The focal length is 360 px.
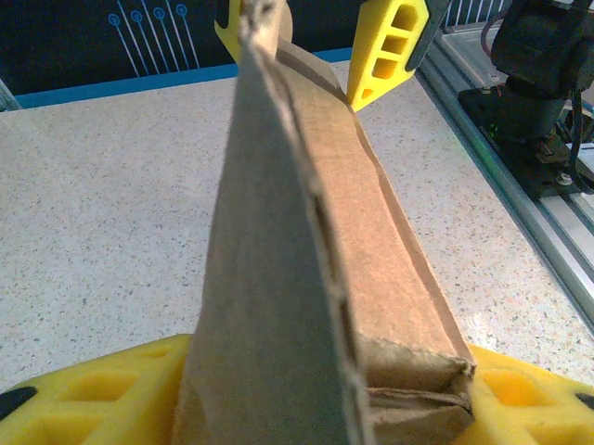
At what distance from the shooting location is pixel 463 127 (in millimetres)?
461

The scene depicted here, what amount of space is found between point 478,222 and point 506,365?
1.032 ft

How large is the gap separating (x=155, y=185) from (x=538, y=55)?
1.373 ft

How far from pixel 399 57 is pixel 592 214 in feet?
0.992

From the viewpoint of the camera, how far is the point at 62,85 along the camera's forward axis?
64.6 cm

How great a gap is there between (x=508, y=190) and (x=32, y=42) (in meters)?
0.738

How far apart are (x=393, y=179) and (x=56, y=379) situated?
0.376m

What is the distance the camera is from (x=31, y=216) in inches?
16.58

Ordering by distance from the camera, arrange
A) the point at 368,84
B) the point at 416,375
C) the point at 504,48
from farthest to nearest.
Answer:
the point at 504,48 → the point at 368,84 → the point at 416,375

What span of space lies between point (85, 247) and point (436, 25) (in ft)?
1.245

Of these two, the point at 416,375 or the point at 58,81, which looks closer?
the point at 416,375

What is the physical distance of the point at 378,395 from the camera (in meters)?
0.060

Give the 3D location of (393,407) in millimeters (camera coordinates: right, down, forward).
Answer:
(16, 31, 60)

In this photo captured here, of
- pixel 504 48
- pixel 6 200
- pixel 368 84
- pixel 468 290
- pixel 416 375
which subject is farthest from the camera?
pixel 6 200

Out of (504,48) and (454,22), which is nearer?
(504,48)

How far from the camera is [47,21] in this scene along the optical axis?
56.8 cm

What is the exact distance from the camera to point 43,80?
636 millimetres

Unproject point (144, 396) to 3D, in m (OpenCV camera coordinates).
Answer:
(-0.026, 0.029, 0.060)

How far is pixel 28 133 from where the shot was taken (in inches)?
21.48

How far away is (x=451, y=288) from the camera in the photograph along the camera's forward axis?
1.014 ft

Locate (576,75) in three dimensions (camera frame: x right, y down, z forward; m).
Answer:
(0.248, -0.130, 0.316)

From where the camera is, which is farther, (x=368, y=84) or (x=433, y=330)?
(x=368, y=84)

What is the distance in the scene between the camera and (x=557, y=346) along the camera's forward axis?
26.9cm
